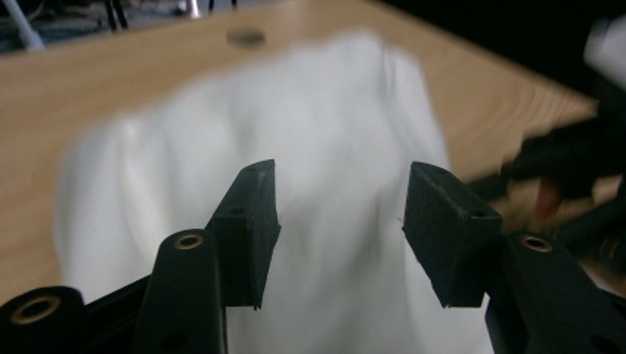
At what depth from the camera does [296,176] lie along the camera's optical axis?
0.240 metres

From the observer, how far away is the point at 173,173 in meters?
0.236

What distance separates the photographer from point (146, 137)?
0.857 feet

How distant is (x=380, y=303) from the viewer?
184 millimetres

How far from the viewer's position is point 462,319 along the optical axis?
184mm

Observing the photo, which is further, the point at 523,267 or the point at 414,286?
the point at 414,286

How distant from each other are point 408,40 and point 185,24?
0.976 feet

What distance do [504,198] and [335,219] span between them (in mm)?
116

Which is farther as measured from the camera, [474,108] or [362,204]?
[474,108]

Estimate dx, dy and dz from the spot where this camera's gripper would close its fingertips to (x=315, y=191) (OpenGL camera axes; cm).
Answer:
(-0.8, -0.4, -12.1)

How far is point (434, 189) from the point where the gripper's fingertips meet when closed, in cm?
3.5

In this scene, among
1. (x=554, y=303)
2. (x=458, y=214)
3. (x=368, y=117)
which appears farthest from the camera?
(x=368, y=117)

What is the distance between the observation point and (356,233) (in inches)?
8.38

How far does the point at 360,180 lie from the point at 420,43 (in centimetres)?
28.7

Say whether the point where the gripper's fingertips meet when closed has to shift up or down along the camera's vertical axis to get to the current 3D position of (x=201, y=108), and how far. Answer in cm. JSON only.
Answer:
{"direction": "up", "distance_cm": 6.9}

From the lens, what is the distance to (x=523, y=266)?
62 mm

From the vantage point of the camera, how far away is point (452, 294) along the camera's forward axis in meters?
0.078

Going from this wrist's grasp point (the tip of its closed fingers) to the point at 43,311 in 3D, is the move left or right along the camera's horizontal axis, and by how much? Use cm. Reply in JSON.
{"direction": "left", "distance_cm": 5.8}

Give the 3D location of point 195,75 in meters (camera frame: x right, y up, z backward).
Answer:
(-0.120, 0.104, -0.331)

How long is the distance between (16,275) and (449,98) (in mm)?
386

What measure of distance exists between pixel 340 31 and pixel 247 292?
0.427m

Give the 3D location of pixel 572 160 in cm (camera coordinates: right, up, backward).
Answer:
(16.0, 1.0, -19.4)

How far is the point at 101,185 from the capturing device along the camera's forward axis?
0.747 feet

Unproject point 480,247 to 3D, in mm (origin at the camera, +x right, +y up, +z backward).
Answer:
(39, -16, -73)

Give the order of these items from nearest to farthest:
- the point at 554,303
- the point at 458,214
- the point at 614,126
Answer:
1. the point at 554,303
2. the point at 458,214
3. the point at 614,126

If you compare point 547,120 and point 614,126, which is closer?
point 614,126

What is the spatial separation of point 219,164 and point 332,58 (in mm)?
202
